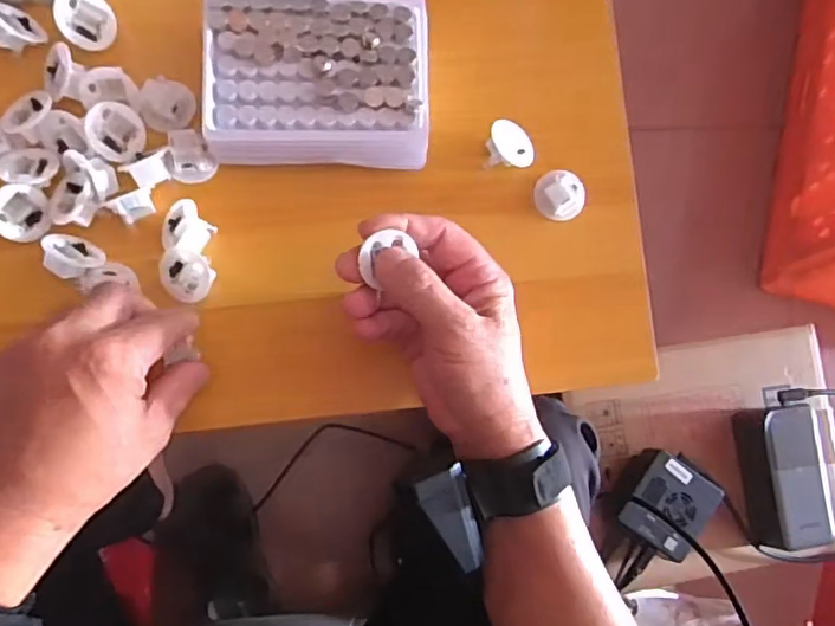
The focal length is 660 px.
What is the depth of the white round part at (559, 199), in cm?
43.5
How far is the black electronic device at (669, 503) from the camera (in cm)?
59.4
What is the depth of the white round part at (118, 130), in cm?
40.1
